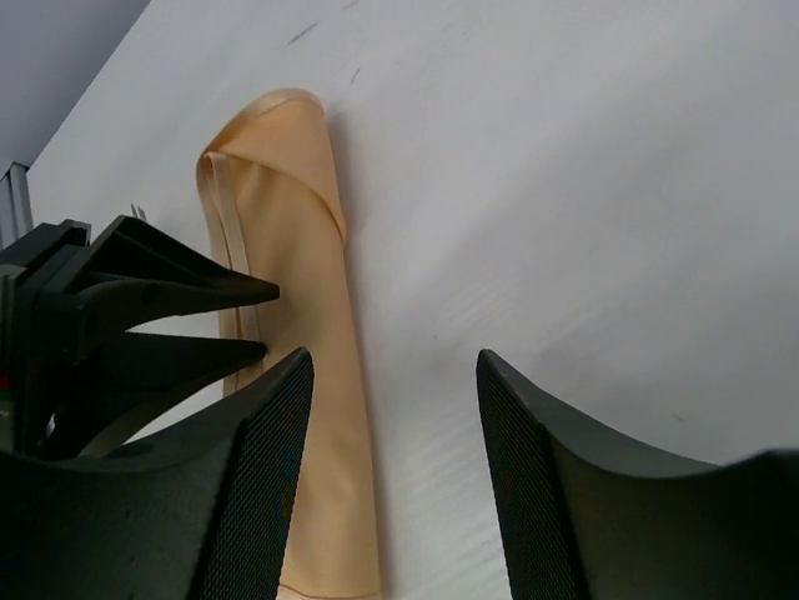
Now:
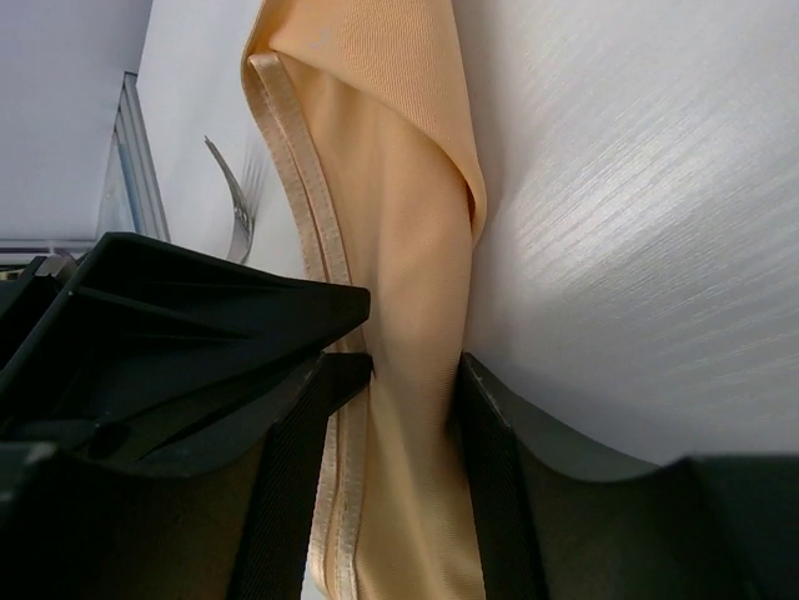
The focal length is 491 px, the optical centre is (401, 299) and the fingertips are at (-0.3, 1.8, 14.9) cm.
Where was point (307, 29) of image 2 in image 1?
[249, 142]
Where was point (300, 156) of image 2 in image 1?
[226, 215]
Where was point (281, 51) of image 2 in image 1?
[228, 152]
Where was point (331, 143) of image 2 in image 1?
[249, 206]
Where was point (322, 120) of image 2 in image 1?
[246, 193]
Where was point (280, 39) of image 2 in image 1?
[228, 146]
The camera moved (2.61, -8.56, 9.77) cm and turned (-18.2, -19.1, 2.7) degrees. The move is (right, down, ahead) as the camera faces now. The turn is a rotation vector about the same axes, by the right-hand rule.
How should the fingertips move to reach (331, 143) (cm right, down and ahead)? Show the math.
Same point in image 1: (249, 206)
Lens distortion: small
Corrected for the turn = (249, 206) rotated by (18.2, 19.1, -2.7) degrees = (403, 40)
Disparity in y = 40 - 143 = -103 px
Pixels from centre = 40 - 299 = -259 px
Depth = (focal length * move down - pixels from centre * move ahead) / disparity = (491 * (-8.56) - (-259) * 9.77) / (-103) = (-4202.96 - (-2530.43)) / (-103) = -1672.53 / (-103) = 16.2 cm
Right of the camera = (x - centre x) * depth / focal length = (331 - 401) * 16.2 / 491 = -2.3 cm
Down from the camera = (y - centre y) * depth / focal length = (143 - 299) * 16.2 / 491 = -5.1 cm
Offset = (right, down, depth) - fingertips = (-2.3, -5.1, 16.2) - (-0.3, 1.8, 14.9) = (-2.0, -6.9, 1.3) cm
Between the fingers? no
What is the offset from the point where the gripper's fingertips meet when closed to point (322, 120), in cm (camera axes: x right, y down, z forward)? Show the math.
Same point in image 1: (246, 193)
Lens distortion: small
Corrected for the turn = (246, 193) rotated by (18.2, 19.1, -2.7) degrees = (398, 25)
Disparity in y = 25 - 120 = -95 px
Pixels from centre = 25 - 299 = -274 px
Depth = (focal length * move down - pixels from centre * move ahead) / disparity = (491 * (-8.56) - (-274) * 9.77) / (-95) = (-4202.96 - (-2676.98)) / (-95) = -1525.98 / (-95) = 16.1 cm
Right of the camera = (x - centre x) * depth / focal length = (322 - 401) * 16.1 / 491 = -2.6 cm
Down from the camera = (y - centre y) * depth / focal length = (120 - 299) * 16.1 / 491 = -5.9 cm
Offset = (right, down, depth) - fingertips = (-2.6, -5.9, 16.1) - (-0.3, 1.8, 14.9) = (-2.3, -7.7, 1.2) cm
Between the fingers? no
